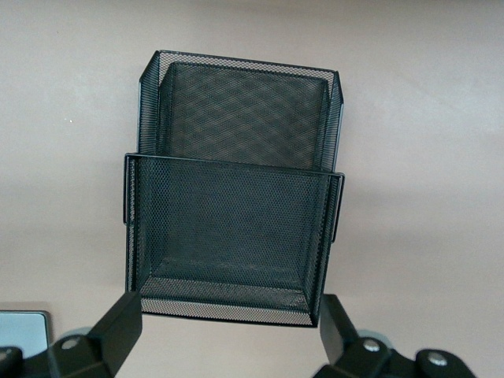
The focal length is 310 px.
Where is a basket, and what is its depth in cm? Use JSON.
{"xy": [230, 239], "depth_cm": 51.2}
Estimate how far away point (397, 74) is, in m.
0.480
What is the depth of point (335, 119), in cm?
38.8
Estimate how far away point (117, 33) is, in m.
0.464
